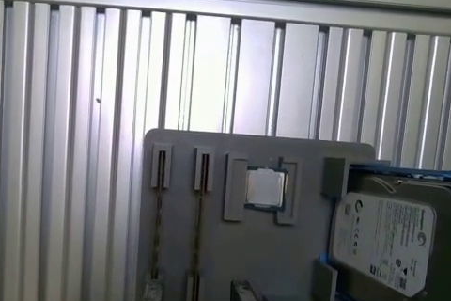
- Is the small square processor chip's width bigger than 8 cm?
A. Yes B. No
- B. No
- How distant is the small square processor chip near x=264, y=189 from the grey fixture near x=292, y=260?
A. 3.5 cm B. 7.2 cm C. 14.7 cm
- B. 7.2 cm
